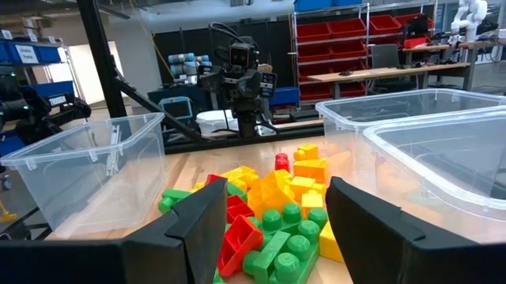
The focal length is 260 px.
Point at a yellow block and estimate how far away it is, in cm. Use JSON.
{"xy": [311, 169], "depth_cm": 49.7}
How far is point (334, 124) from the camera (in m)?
0.405
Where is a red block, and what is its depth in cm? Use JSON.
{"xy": [243, 239], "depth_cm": 30.4}
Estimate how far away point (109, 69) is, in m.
0.682
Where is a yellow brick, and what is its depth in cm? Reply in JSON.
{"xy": [311, 202], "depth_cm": 37.7}
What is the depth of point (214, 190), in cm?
9.0
